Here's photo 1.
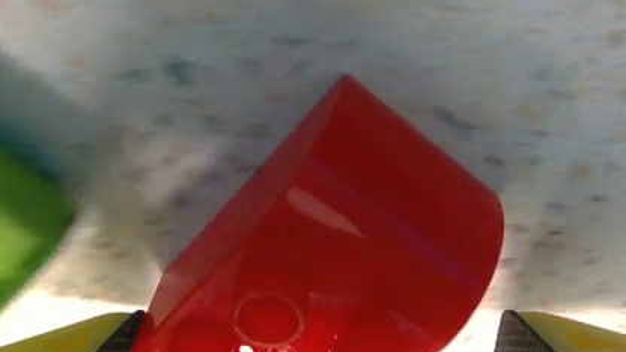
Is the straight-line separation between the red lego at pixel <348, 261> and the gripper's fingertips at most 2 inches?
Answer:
yes
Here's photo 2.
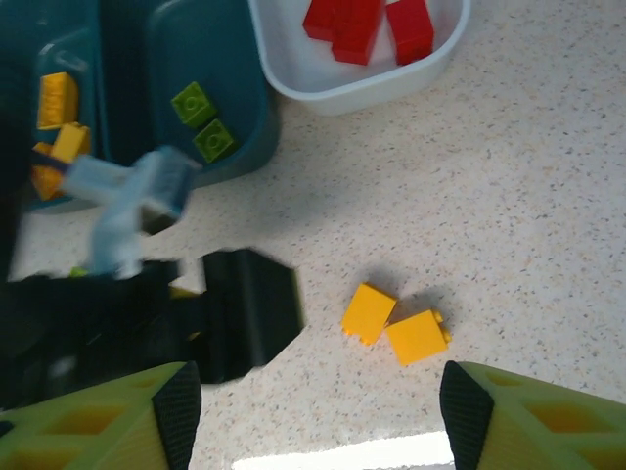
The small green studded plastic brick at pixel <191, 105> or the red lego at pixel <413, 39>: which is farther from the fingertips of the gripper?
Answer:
the small green studded plastic brick
